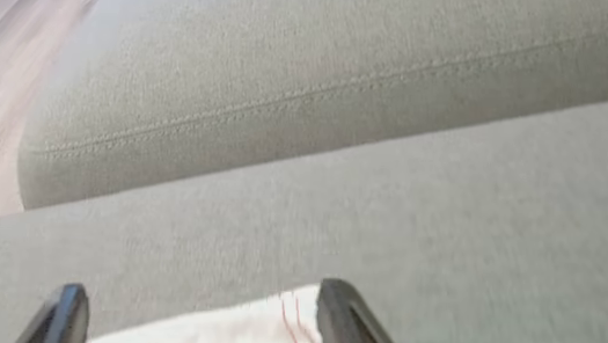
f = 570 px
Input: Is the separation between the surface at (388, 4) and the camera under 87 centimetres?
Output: Yep.
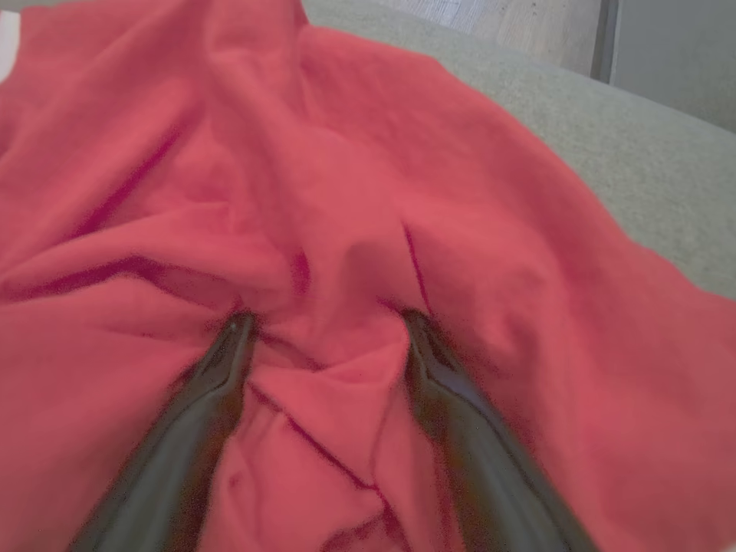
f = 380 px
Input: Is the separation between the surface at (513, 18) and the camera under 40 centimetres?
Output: Nope.
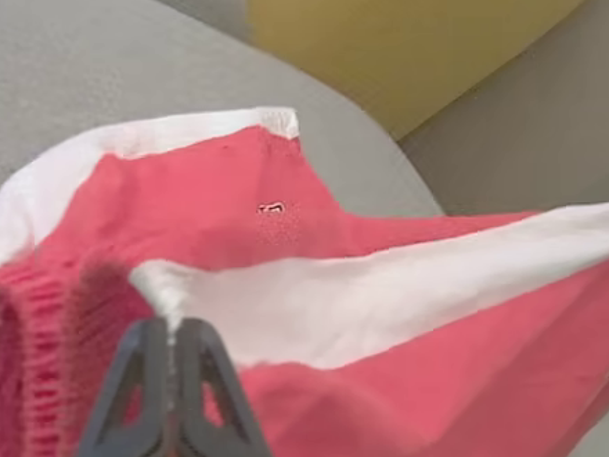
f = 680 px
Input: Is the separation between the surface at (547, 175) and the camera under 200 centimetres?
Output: Yep.
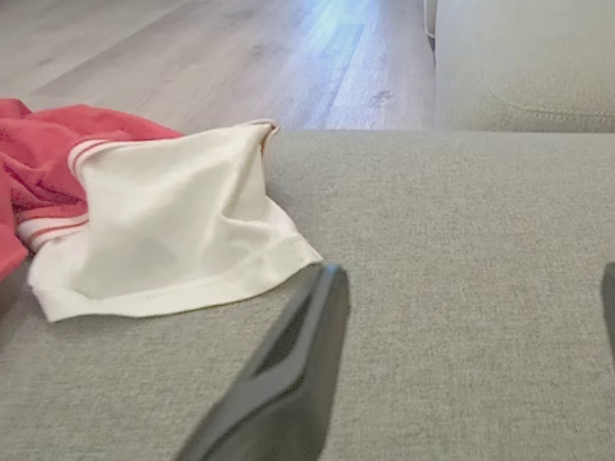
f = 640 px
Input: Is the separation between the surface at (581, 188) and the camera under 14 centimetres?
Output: Nope.
